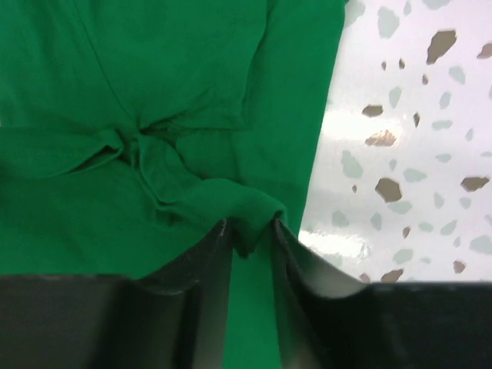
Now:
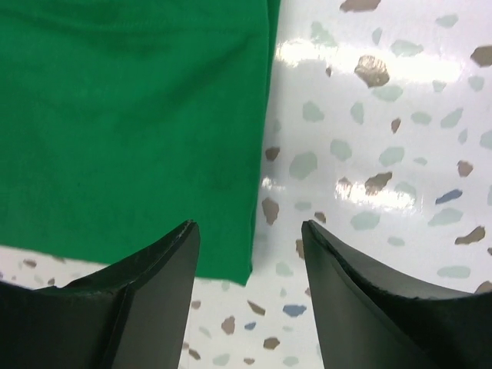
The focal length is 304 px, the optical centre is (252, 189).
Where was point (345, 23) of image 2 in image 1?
[369, 153]
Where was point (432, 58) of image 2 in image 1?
[433, 183]
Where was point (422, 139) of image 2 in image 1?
[427, 243]
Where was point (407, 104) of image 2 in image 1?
[416, 216]
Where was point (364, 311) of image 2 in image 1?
on the gripper
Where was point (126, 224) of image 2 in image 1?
hidden
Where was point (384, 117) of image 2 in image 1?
[398, 225]
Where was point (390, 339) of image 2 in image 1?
on the gripper
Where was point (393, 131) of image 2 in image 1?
[405, 237]
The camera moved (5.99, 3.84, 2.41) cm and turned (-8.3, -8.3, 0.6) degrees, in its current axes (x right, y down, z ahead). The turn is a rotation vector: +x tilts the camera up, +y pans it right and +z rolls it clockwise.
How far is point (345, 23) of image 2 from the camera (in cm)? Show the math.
Match in image 1: (369, 153)
Lens distortion: small
Without the rotation = (369, 153) rotated by (8.3, 8.3, -0.6) degrees = (427, 101)
Parallax in x = 427 - 345 = 82 px
Pixels from centre = 427 - 252 = 175 px
Depth = (focal length · move right - pixels from centre · move ahead) / parallax = (304 · 5.99 - 175 · 2.41) / 82 = (1820.96 - 421.75) / 82 = 1399.21 / 82 = 17.1 cm
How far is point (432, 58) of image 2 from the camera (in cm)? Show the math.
Match in image 1: (433, 183)
Lens distortion: small
Without the rotation = (433, 183) rotated by (8.3, 8.3, -0.6) degrees = (502, 133)
Parallax in y = 133 - 58 = 75 px
Pixels from centre = 133 - 189 = -56 px
Depth = (focal length · move down - pixels from centre · move ahead) / parallax = (304 · 3.84 - (-56) · 2.41) / 75 = (1167.36 - (-134.96)) / 75 = 1302.32 / 75 = 17.4 cm
